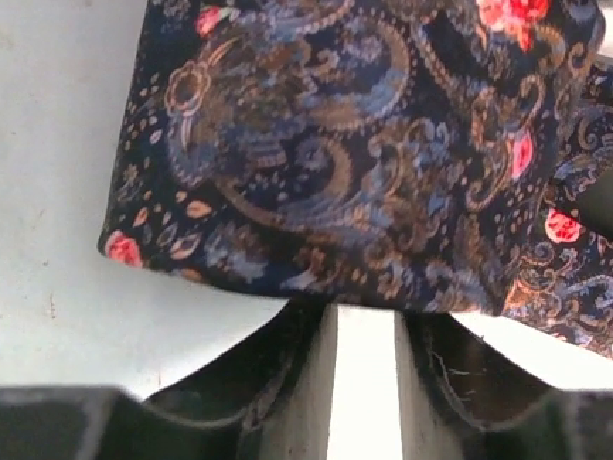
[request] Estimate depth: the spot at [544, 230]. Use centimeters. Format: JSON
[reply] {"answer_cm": 16.0}
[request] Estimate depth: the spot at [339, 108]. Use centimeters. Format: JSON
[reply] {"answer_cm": 7.9}
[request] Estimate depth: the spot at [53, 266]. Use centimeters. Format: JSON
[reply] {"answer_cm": 13.3}
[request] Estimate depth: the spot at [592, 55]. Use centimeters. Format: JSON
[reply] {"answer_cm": 10.2}
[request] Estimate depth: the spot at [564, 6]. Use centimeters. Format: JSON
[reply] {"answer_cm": 9.4}
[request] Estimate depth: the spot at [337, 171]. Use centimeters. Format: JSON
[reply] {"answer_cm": 8.0}
